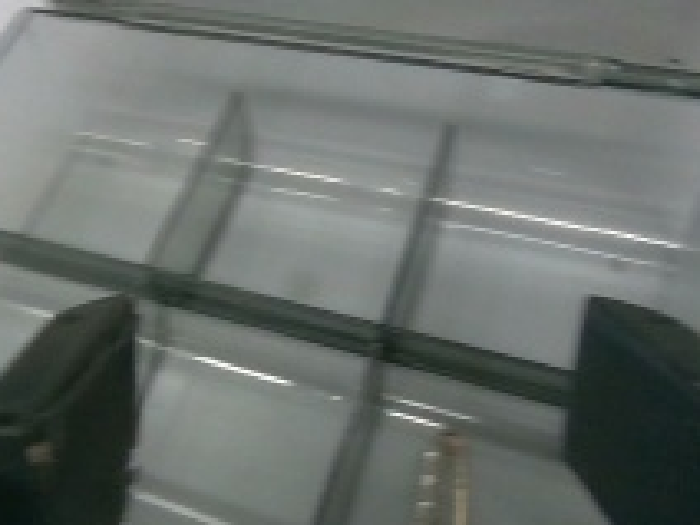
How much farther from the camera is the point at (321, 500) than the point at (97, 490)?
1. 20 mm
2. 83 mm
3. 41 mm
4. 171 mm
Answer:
2.
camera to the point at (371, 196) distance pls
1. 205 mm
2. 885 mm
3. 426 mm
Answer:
1.
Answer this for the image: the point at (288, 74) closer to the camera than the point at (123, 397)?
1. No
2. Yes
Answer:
1.
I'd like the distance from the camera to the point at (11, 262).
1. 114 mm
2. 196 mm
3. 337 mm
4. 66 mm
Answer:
2.
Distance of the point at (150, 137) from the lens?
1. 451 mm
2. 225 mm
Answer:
2.
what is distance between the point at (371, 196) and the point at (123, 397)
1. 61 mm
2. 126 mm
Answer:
2.
